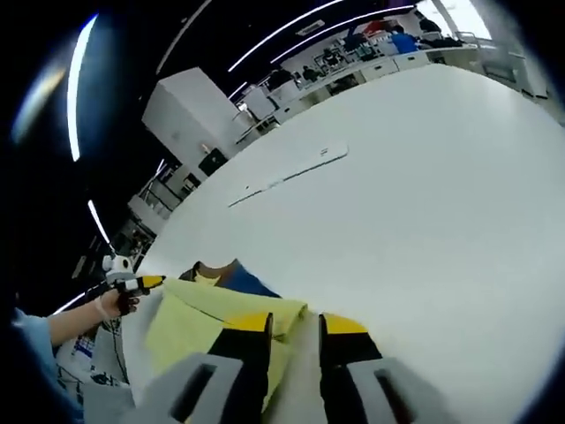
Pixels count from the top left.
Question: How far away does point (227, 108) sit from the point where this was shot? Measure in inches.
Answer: 99.8 in.

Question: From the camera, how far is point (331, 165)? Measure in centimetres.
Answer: 25.4 cm.

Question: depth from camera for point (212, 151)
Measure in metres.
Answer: 2.327 m.

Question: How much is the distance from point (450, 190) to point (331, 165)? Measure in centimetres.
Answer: 17.1 cm.

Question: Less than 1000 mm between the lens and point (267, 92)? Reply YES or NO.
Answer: NO.

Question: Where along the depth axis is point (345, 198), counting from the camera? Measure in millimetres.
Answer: 190 mm.

